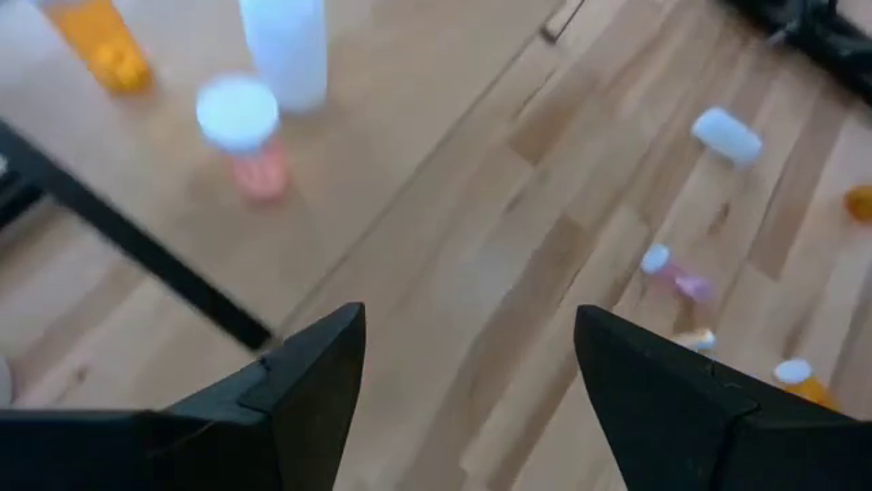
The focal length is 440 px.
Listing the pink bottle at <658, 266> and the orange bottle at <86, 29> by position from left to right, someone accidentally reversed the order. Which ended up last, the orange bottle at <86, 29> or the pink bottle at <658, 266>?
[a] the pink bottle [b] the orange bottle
[b] the orange bottle
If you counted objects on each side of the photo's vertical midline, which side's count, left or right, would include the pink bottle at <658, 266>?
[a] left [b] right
[b] right
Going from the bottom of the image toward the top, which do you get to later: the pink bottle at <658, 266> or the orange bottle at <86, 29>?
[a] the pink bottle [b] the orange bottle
[b] the orange bottle
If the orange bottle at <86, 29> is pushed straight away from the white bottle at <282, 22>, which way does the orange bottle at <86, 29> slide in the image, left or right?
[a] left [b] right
[a] left
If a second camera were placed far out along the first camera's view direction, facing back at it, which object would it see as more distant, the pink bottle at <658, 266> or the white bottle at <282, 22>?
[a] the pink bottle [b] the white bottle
[b] the white bottle
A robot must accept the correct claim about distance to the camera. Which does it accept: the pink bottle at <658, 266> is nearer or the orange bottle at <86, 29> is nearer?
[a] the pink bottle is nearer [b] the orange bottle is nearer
[b] the orange bottle is nearer
